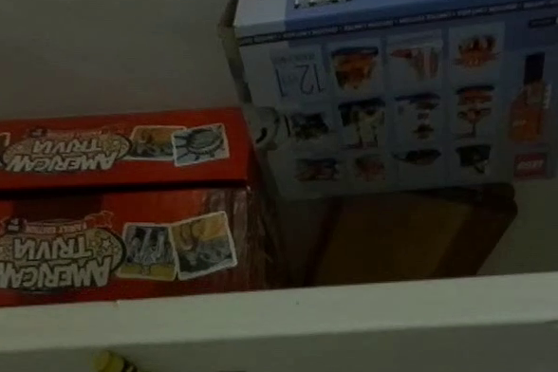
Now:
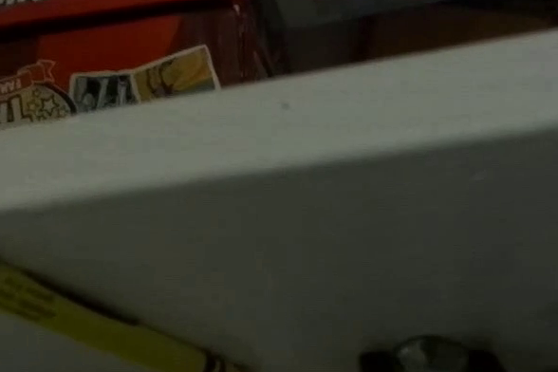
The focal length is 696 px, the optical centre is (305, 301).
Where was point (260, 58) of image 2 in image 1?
[261, 221]
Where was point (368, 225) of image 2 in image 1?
[333, 362]
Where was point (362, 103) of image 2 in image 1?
[333, 306]
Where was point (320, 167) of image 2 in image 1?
[312, 335]
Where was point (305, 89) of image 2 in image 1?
[306, 296]
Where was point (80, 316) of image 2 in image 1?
out of view
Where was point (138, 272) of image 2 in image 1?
out of view
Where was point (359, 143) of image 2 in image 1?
[330, 326]
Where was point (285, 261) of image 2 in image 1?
out of view
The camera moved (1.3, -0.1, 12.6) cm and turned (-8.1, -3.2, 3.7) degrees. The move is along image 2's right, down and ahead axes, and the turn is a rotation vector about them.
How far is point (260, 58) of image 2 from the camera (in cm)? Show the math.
Same point in image 1: (261, 221)
Lens distortion: small
Corrected for the turn = (261, 221) rotated by (8.1, 3.2, -3.7) degrees = (291, 121)
Disparity in y = 121 - 58 = 63 px
Pixels from centre = 121 - 301 = -180 px
Depth = (focal length × move down - pixels from centre × move ahead) / disparity = (696 × (-0.1) - (-180) × 12.6) / 63 = (-69.6 - (-2268)) / 63 = 2198.4 / 63 = 34.9 cm
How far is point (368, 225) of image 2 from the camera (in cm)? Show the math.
Same point in image 1: (333, 362)
Lens distortion: small
Corrected for the turn = (333, 362) rotated by (8.1, 3.2, -3.7) degrees = (373, 260)
Disparity in y = 260 - 225 = 35 px
Pixels from centre = 260 - 301 = -41 px
Depth = (focal length × move down - pixels from centre × move ahead) / disparity = (696 × (-0.1) - (-41) × 12.6) / 35 = (-69.6 - (-516.6)) / 35 = 447 / 35 = 12.8 cm
